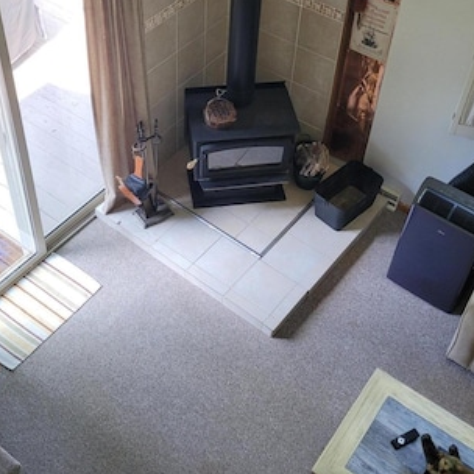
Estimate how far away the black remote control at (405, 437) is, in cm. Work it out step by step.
Opposite edges: (391, 445), (418, 432)
Real span parallel to the image plane ~ 13.8 cm
Span in pixels = sqrt((418 - 391)**2 + (445 - 432)**2) = 30 px
Focal length ~ 740 px
Depth = focal length * real span / span in pixels = 740 * 13.8 / 30 = 340.4 cm
